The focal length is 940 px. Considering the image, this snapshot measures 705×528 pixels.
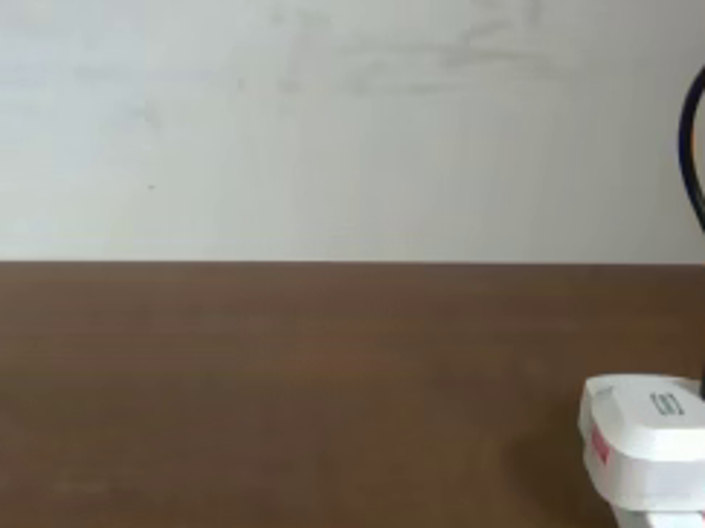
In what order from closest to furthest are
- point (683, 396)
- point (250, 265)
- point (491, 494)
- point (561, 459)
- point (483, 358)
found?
point (683, 396) < point (491, 494) < point (561, 459) < point (483, 358) < point (250, 265)

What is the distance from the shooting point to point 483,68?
0.593 meters

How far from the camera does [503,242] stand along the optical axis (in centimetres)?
63.8

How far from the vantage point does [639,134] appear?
0.615 metres

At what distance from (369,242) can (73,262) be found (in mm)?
199

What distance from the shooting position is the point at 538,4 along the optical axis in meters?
0.580

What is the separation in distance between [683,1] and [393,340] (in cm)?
25.8

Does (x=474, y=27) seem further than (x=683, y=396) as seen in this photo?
Yes

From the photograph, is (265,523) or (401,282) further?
(401,282)

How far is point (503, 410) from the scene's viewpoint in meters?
0.471

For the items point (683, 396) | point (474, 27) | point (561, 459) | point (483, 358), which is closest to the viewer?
point (683, 396)

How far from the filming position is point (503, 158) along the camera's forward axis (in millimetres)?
615

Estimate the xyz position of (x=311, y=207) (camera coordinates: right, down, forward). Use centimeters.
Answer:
(-2.8, -3.6, 62.1)

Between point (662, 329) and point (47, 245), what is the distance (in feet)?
1.273

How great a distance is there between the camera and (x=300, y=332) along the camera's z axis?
53.9cm

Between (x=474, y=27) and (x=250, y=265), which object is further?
(x=250, y=265)

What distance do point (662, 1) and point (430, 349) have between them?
245 millimetres

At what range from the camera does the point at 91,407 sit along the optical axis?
17.97 inches

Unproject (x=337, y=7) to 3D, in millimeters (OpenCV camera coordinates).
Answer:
(-10, -149, 573)

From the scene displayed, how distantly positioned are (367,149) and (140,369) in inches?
8.24

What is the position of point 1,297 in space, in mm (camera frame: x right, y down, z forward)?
(-221, 20, 572)

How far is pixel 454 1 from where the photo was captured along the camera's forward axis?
576 mm

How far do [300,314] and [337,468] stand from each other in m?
0.155
